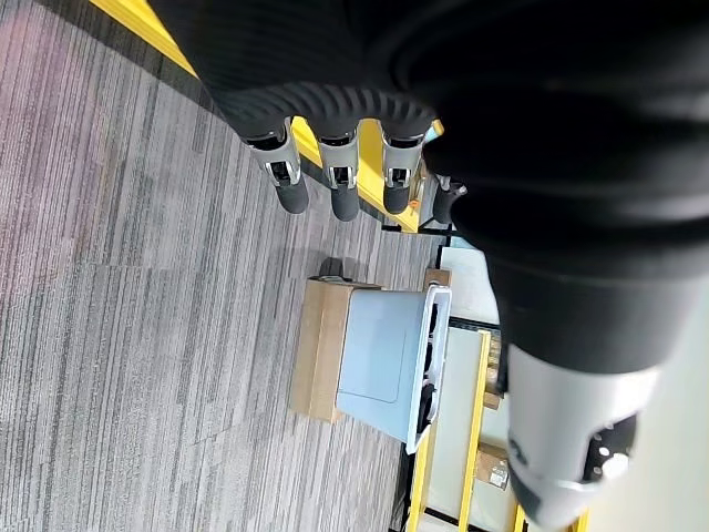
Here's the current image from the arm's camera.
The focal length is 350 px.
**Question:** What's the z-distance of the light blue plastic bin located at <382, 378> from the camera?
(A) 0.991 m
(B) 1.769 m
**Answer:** A

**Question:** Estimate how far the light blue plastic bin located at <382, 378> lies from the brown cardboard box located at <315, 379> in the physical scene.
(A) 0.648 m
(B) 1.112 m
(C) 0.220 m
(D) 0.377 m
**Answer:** C

